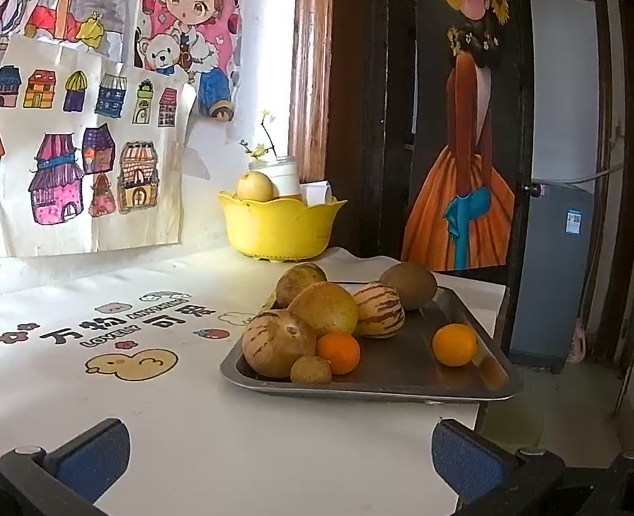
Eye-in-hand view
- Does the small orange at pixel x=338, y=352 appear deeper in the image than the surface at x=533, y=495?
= yes
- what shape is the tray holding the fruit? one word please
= rectangular
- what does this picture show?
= a robot gripper's view of a table with a tray of mixed fruit, in a room decorated with colorful artwork.
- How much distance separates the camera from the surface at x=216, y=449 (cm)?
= 22.2
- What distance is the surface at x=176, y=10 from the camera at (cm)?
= 63.4
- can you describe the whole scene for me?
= a metal tray of assorted fruit, including two oranges and some striped melons, sits on a white table with cartoon prints and writing on it. behind it there's a yellow bowl near the wall, with colorful drawings of little houses hung up on the left and a painting of a figure in an orange skirt toward the right. two dark gripper fingers poke in at the bottom of the view.
